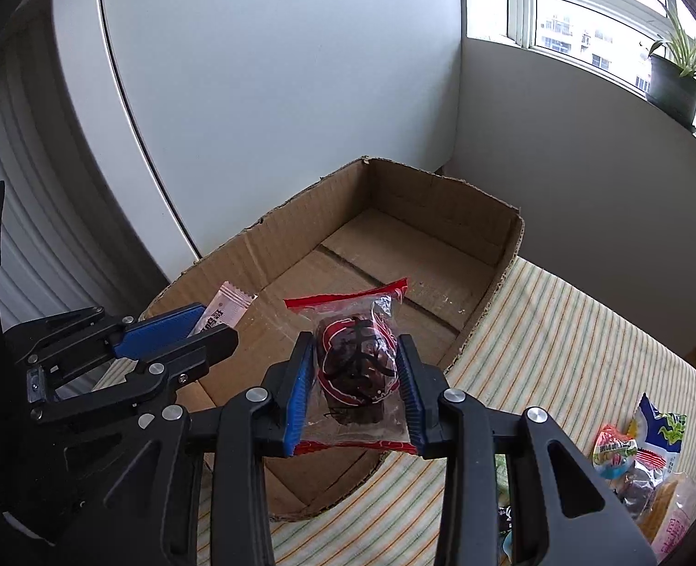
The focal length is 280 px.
How distant is the surface at [174, 238] from the surface at [454, 347]? Tell me briefly.
=> That's roughly 24.2 cm.
How distant is the striped cloth seen at [572, 338] from the surface at [209, 321]? Tell me briefly.
=> That's roughly 26.5 cm.
How distant is the surface at [200, 216] from the surface at [364, 379]? Tell me briefly.
=> That's roughly 22.8 cm.
How distant is the surface at [419, 232] from the surface at [553, 352]? Tell me briefly.
=> That's roughly 16.7 cm.
The surface at [209, 321] closer than 8.4 cm to the lens? Yes or no?
=> no
Which is the far one, the striped cloth seen at [572, 338] or the surface at [419, 232]? Tell me briefly.
=> It would be the surface at [419, 232].
